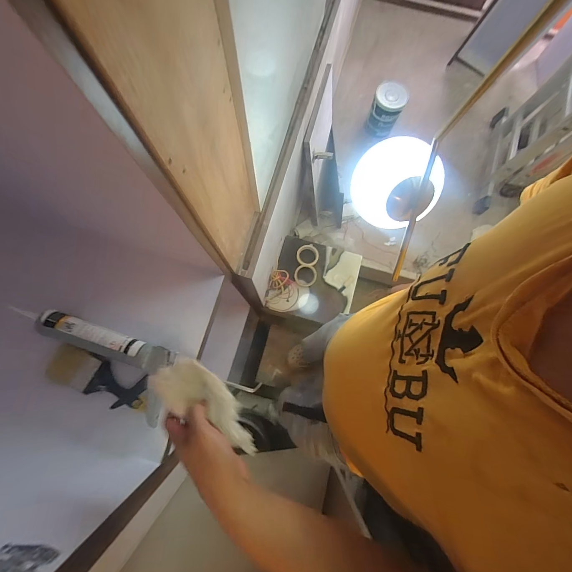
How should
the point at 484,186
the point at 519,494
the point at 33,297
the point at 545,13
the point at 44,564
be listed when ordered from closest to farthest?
1. the point at 519,494
2. the point at 545,13
3. the point at 44,564
4. the point at 33,297
5. the point at 484,186

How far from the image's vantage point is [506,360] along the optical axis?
0.181 metres

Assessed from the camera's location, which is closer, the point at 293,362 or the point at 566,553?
the point at 566,553

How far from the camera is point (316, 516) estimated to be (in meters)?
0.325

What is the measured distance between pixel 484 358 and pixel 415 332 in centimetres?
8.3

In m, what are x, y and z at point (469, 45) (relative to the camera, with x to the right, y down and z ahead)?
(1.151, -1.506, 1.715)

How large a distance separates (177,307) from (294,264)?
669 mm

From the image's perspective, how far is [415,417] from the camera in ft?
0.773

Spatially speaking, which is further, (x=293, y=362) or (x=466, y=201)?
(x=466, y=201)

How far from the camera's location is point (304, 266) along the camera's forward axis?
1.242 metres

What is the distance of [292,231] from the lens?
1.464 metres

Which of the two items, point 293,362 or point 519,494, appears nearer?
point 519,494

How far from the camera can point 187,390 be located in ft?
1.291

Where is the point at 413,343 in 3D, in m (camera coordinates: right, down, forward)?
(0.133, 0.060, 0.286)

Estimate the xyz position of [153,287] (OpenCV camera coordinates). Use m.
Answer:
(-0.316, 0.003, 0.652)

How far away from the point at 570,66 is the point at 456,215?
0.744 meters

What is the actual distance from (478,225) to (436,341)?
1.668 meters

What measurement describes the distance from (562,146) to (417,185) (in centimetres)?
137.0

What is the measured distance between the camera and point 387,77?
1887mm

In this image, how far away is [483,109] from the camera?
166.9 centimetres

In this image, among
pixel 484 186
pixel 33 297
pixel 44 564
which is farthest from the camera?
pixel 484 186

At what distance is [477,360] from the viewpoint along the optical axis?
0.211 m

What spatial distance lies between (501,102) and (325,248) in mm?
1538
